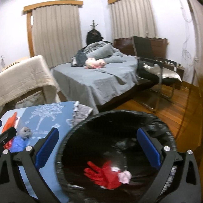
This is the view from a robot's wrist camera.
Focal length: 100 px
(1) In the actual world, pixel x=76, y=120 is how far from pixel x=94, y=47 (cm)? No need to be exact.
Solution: 159cm.
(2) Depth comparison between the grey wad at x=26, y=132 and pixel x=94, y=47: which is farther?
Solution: Pixel x=94, y=47.
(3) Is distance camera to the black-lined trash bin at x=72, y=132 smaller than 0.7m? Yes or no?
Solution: Yes.
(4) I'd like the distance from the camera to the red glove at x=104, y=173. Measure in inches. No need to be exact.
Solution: 10in.
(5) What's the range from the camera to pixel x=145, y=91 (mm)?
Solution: 1524mm.
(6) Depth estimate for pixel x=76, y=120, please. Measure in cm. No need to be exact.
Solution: 46cm.
